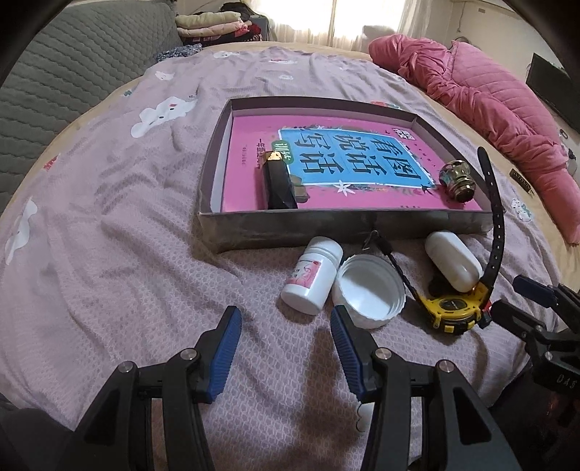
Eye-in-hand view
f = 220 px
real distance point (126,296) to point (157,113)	13 inches
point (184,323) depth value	5 inches
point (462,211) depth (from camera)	6 inches
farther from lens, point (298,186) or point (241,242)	point (298,186)
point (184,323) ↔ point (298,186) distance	5 inches
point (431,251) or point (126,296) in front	point (126,296)
